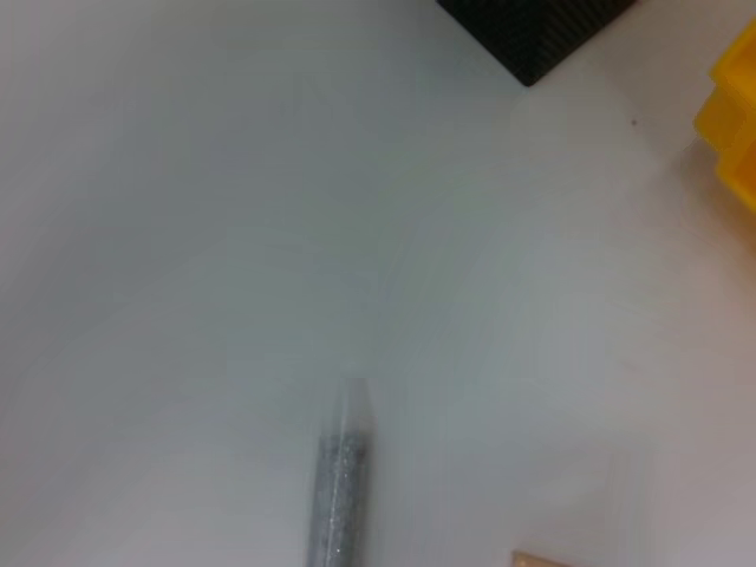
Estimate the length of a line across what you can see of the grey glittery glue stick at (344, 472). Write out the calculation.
Actual size ≈ 1.6 cm
Endpoints: (315, 470), (370, 475)
Size in pixels = sqrt((370 - 315)^2 + (475 - 470)^2) = 55 px
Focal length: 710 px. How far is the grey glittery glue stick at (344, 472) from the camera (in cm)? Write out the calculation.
Distance from the camera = focal length * actual size / size in pixels = 710 * 1.6 / 55 = 20.7 cm
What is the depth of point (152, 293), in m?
0.23
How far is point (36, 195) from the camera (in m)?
0.24
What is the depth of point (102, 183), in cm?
24.0
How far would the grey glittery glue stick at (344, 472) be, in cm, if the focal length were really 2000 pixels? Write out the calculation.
Distance from the camera = focal length * actual size / size in pixels = 2000 * 1.6 / 55 = 58.2 cm
